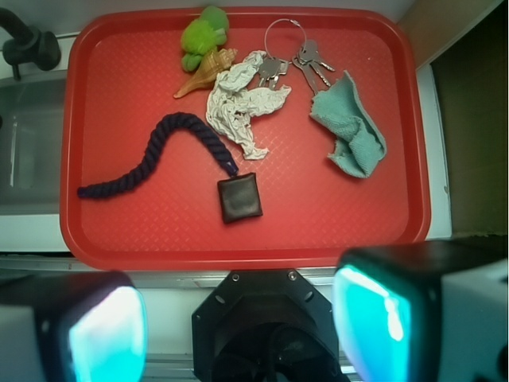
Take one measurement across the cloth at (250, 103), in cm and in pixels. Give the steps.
Actual size ~ 7.0 cm
Edge pixels: (213, 90), (273, 112)
Size in pixels = sqrt((273 - 213)**2 + (112 - 90)**2) = 64 px
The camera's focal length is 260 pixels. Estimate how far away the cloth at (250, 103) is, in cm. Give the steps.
Depth = focal length * actual size / size in pixels = 260 * 7.0 / 64 = 28.4 cm
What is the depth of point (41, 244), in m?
0.288
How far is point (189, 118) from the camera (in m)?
0.289
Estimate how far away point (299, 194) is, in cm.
29.5
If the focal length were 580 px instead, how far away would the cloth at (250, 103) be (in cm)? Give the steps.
Depth = focal length * actual size / size in pixels = 580 * 7.0 / 64 = 63.4 cm
